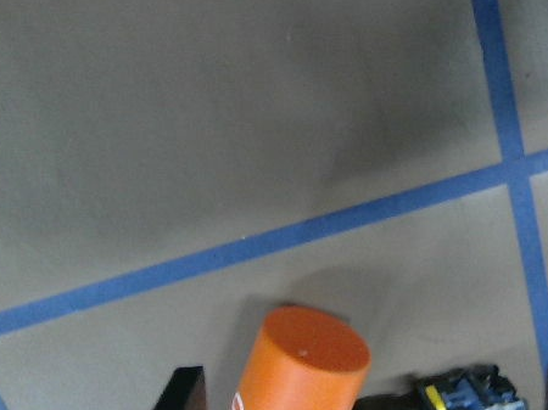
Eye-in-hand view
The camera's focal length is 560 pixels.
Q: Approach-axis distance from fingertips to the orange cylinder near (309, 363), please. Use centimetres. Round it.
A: 4 centimetres
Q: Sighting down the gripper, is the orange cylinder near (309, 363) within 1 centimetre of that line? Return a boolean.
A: False
